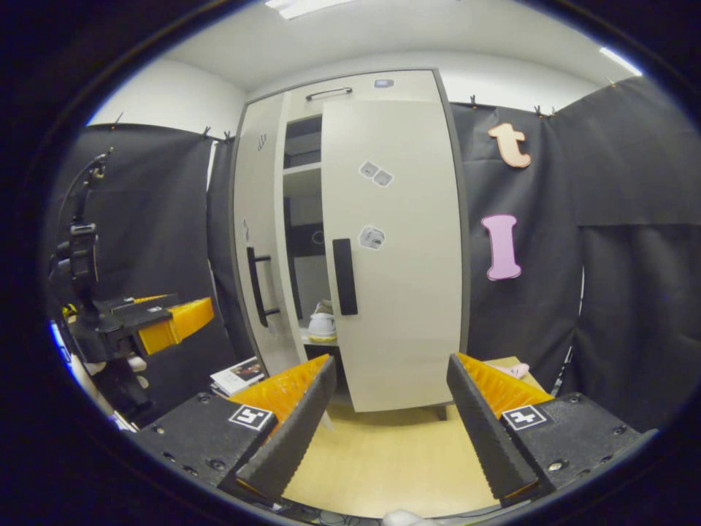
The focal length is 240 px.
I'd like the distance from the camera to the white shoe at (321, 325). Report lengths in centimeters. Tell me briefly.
Along the camera's viewing axis, the white shoe at (321, 325) is 51.6 cm out.
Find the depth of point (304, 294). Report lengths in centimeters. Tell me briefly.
From the lens, point (304, 294) is about 83.1 cm away.
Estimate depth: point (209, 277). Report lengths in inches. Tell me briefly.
Point (209, 277) sits 48.2 in from the camera.
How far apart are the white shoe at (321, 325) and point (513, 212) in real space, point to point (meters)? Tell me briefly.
The straight-line distance between the white shoe at (321, 325) and point (513, 212) is 0.953 m.
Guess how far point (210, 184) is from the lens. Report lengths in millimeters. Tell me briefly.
Relative to the camera, point (210, 184) sits at a depth of 1218 mm.
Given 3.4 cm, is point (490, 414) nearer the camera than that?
No
